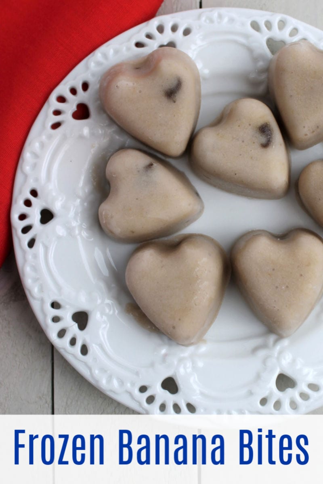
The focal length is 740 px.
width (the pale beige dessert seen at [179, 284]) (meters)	0.049
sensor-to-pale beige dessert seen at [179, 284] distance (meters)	0.338
